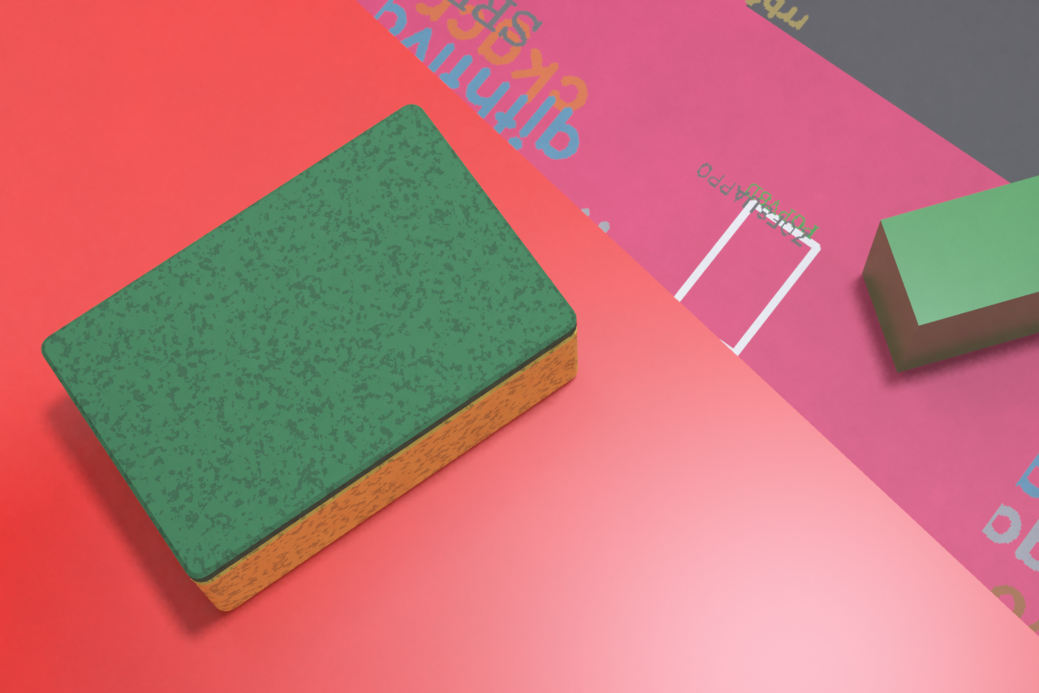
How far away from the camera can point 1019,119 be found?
1.788 feet

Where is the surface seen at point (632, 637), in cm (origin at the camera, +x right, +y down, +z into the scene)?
(2.6, 6.8, 50.8)

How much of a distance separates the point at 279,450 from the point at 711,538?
106mm

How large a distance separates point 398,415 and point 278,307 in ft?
0.12

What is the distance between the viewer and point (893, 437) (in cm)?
52.1

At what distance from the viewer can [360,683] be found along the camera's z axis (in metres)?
0.51

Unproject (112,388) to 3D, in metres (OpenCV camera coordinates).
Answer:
(-0.091, 0.009, 0.488)

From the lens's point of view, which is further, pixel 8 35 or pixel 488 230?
pixel 8 35

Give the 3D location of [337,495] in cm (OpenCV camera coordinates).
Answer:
(-4.1, 3.3, 48.7)

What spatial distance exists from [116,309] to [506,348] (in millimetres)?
89

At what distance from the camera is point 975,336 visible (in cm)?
51.4

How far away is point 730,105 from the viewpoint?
21.60 inches

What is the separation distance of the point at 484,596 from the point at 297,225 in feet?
0.32

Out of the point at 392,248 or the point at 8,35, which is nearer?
the point at 392,248

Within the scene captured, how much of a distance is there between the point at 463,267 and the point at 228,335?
0.06 metres

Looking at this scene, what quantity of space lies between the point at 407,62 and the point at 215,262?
0.292 feet

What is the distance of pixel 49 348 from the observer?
1.613 feet

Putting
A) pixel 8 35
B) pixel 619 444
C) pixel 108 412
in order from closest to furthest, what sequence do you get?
pixel 108 412
pixel 619 444
pixel 8 35

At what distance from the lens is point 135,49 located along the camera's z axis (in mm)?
559

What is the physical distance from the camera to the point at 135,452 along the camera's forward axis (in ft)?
1.59

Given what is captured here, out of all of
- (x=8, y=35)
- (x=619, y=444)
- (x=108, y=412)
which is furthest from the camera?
(x=8, y=35)

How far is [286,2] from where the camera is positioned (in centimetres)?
56.1

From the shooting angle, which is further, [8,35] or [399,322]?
[8,35]
